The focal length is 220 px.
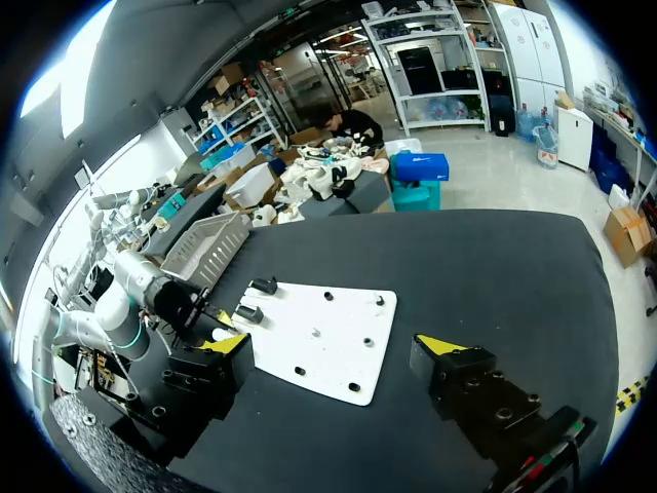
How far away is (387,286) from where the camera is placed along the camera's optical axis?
0.31 m

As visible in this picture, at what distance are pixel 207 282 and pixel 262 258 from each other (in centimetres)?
16.8

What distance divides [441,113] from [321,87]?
2.34 meters

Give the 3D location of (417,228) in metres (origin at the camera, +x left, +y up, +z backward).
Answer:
(-0.149, 0.052, -0.361)

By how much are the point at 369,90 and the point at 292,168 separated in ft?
13.81

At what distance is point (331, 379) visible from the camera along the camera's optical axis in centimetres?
24.2

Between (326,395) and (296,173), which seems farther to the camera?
(296,173)

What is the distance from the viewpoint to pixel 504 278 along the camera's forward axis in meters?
0.23

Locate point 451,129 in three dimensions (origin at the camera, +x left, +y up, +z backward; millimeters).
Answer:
(-1612, 1749, -2256)

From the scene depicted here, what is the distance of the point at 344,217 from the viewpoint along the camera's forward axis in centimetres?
46.8

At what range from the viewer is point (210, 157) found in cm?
234.0

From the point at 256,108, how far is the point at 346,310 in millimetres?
3856

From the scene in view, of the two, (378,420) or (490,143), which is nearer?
(378,420)

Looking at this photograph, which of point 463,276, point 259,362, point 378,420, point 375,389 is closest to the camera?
point 378,420

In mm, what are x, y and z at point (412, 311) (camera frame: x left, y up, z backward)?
(-105, -72, -269)

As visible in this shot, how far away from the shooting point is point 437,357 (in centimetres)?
6.9

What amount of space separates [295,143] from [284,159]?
0.30m

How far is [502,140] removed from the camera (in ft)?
5.59

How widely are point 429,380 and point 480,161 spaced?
2.31m

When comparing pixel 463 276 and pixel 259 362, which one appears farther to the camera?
pixel 259 362

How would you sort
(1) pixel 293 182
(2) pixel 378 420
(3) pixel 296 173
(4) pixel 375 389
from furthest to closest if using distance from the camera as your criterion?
(3) pixel 296 173, (1) pixel 293 182, (4) pixel 375 389, (2) pixel 378 420

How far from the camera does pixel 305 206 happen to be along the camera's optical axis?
854 millimetres

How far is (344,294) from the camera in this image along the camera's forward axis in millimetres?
323
